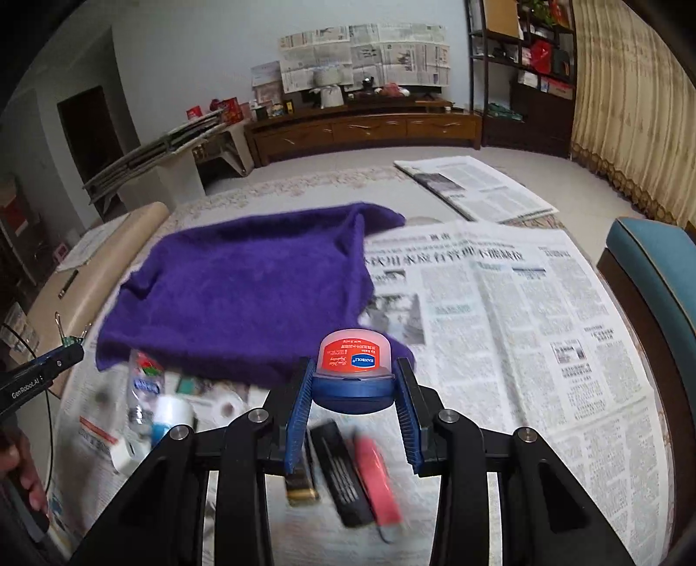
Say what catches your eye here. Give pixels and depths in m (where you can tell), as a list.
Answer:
- clear bottle (142, 383)
- newspaper-covered table (522, 327): 0.212 m
- black tube (344, 475): 0.146 m
- small lip balm jar (355, 370): 0.107 m

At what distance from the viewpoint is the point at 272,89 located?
1.71 meters

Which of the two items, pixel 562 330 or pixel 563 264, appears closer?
pixel 562 330

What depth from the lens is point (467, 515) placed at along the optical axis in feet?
0.12

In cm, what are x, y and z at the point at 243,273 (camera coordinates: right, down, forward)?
(-13.2, -2.9, 30.4)

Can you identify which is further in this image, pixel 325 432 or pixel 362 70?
pixel 362 70

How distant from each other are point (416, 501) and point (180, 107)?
2982 mm

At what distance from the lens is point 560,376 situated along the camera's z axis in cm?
17.2

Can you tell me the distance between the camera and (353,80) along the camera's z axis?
153.0cm

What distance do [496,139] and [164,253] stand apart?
93.73 inches

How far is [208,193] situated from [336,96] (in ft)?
3.94

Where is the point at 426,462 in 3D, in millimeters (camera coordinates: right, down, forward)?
(19, 44, 60)

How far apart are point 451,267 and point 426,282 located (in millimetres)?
37

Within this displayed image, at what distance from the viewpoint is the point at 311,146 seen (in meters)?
1.81

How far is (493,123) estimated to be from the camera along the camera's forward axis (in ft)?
5.30

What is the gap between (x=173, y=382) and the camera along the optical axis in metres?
0.21

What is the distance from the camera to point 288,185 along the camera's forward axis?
1.592 feet

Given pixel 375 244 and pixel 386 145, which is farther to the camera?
pixel 386 145
